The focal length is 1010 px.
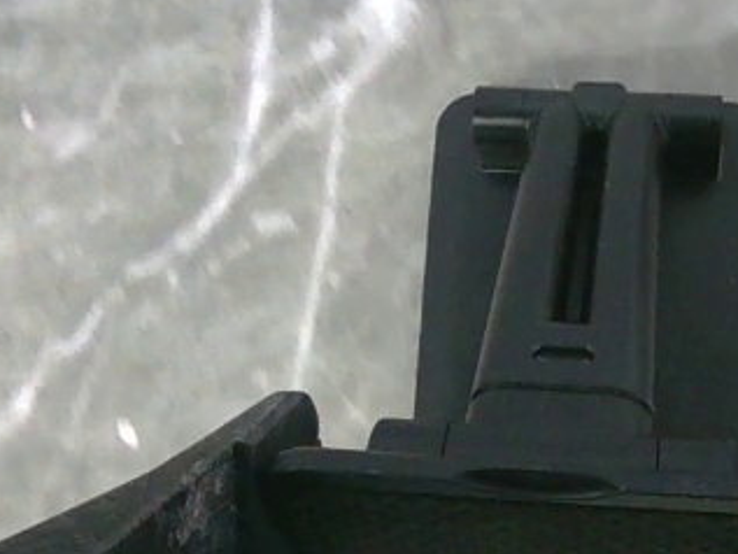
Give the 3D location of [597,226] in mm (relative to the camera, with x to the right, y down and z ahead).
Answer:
(39, -9, 168)

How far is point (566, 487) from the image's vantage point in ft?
0.384

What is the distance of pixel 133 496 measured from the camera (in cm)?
11.3

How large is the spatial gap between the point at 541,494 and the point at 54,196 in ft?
0.525

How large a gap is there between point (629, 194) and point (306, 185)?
0.085m

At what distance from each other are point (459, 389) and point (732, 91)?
0.286ft

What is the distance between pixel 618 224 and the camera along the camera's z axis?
0.161 metres

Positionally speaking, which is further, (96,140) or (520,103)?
(96,140)

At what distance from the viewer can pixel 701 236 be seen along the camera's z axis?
0.180 metres

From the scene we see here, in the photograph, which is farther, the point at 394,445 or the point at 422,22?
the point at 422,22

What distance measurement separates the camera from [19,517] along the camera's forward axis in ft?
0.768

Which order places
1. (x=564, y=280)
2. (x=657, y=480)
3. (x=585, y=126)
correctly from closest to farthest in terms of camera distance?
(x=657, y=480)
(x=564, y=280)
(x=585, y=126)

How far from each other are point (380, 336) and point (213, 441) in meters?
0.091

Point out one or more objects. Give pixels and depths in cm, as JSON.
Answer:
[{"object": "black phone stand", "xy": [569, 292], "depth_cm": 15.8}]

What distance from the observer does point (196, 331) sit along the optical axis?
231 mm

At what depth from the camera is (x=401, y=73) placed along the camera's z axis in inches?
9.02

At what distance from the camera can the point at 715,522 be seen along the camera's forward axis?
0.374ft

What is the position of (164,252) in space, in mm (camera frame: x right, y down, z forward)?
(-43, -5, 236)
